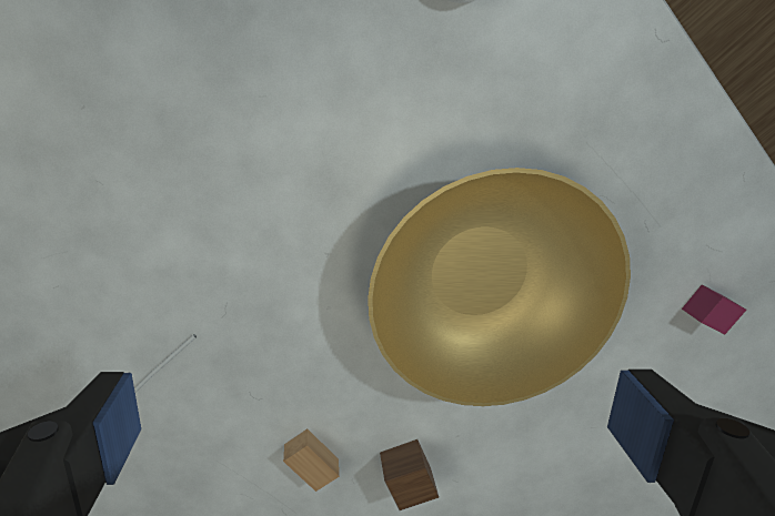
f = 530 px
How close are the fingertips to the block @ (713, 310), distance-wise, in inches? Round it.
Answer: around 16 inches
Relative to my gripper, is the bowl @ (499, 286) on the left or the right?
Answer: right
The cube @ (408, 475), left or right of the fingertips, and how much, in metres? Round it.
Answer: 0.05 metres to the right
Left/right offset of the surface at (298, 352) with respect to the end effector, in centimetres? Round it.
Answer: 3 centimetres to the left
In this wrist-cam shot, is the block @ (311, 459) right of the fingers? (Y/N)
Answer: N
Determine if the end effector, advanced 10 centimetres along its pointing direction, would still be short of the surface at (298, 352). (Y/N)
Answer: Y
